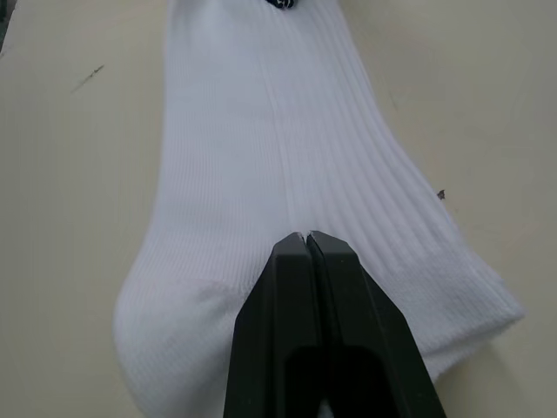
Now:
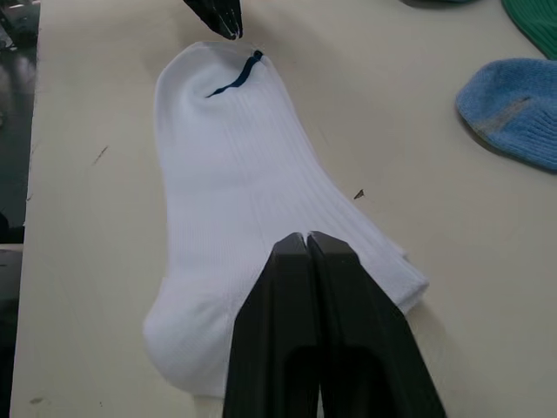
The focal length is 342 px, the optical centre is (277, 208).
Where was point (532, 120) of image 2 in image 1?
out of view
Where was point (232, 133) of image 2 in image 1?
[272, 88]
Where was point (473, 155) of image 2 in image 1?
out of view
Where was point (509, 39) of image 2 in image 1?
out of view
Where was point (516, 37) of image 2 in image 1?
out of view
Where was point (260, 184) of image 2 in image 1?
[302, 166]
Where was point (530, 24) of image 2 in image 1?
out of view
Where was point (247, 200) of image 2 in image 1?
[282, 186]
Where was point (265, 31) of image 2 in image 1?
out of view
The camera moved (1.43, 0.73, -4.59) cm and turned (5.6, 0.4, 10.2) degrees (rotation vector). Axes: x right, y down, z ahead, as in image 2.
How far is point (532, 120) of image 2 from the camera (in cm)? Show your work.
Match in image 1: out of view, so can't triangulate
Estimated depth ≈ 19.3 cm
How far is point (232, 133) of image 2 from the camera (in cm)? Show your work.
Match in image 1: (272, 88)
Lens distortion: small
Corrected for the turn = (272, 88) rotated by (-5.6, -0.4, -10.2) degrees = (252, 127)
Disparity in x = 252 - 232 = 20 px
Pixels from centre = 252 - 277 = -25 px
Depth = (focal length × move right - pixels from centre × move ahead) / disparity = (342 × 1.43 - (-25) × (-4.59)) / 20 = (489.06 - 114.75) / 20 = 374.31 / 20 = 18.7 cm
